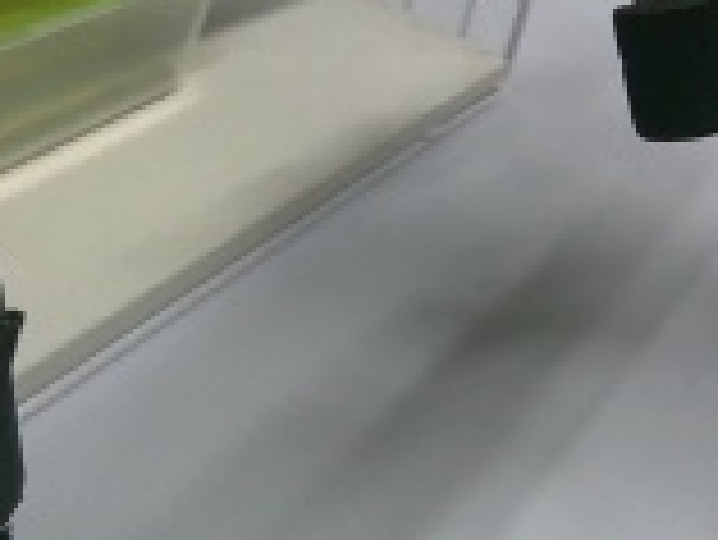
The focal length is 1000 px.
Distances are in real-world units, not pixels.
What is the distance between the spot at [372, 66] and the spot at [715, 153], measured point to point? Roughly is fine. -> 6 in
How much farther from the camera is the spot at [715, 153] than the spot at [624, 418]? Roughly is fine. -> 5 in
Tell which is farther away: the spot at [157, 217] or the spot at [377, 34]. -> The spot at [377, 34]
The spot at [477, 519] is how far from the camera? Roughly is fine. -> 9 in
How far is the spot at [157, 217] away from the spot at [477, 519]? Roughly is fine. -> 4 in
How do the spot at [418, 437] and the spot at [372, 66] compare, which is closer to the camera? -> The spot at [418, 437]
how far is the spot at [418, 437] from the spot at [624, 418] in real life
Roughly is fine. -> 2 in
